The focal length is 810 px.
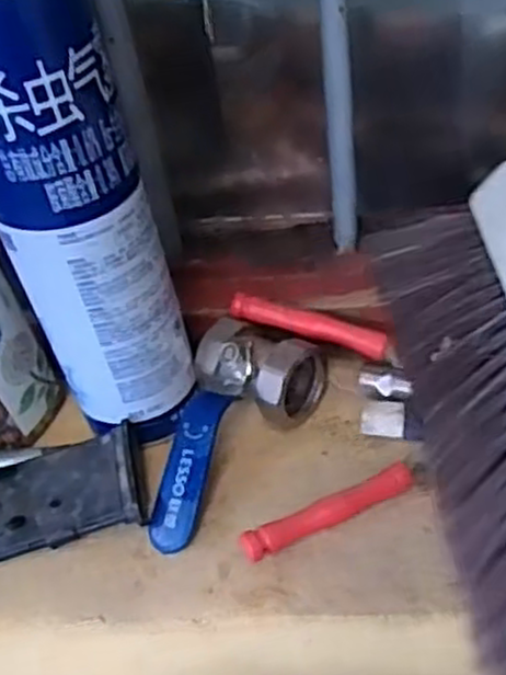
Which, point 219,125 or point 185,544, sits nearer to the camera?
point 185,544

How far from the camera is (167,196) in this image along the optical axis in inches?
18.63

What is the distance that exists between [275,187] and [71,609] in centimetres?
32.0

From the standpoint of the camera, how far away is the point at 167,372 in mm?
416

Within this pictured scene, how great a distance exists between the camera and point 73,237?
1.164 ft

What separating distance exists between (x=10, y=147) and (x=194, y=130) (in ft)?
0.804

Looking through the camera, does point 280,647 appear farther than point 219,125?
No

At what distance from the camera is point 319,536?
37.9 cm

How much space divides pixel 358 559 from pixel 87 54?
23.8 cm

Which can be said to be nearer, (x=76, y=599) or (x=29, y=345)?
(x=76, y=599)

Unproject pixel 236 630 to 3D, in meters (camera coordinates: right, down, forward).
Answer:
(-0.007, 0.133, 0.357)

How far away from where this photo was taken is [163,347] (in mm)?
409

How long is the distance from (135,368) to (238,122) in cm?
22.6

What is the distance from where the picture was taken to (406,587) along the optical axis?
0.353 meters

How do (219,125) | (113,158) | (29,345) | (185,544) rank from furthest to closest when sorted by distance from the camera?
(219,125)
(29,345)
(185,544)
(113,158)

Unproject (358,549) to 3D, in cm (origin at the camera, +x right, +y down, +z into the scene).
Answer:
(5.0, 10.1, 37.2)

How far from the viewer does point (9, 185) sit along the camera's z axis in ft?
1.116

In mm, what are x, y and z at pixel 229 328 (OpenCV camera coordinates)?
(-11, -3, 447)

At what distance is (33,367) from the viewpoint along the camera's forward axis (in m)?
0.447

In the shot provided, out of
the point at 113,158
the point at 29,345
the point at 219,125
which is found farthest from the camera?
the point at 219,125

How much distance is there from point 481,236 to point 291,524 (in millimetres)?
174

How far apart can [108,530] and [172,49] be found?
30.1cm

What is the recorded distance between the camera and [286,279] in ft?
1.556
